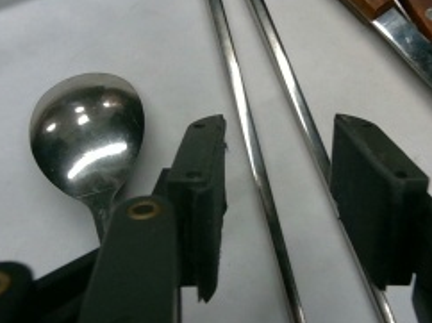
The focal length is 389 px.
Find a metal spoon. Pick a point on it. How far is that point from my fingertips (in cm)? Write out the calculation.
Where the fingertips would meet: pixel (280, 145), depth ≈ 11.4 cm
Metal spoon: pixel (86, 134), depth ≈ 12.4 cm
Ahead = object depth - fingertip depth = 12.4 - 11.4 = 1.0 cm
Right of the fingertips ≈ -6.1 cm
Down from the fingertips ≈ -0.3 cm
Straight-line distance = sqrt(ahead^2 + right^2 + down^2) = sqrt(1.0^2 + (-6.1)^2 + (-0.3)^2) = 6.2 cm
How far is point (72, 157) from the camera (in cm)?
12.0
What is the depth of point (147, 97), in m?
0.14
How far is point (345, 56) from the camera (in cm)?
15.9
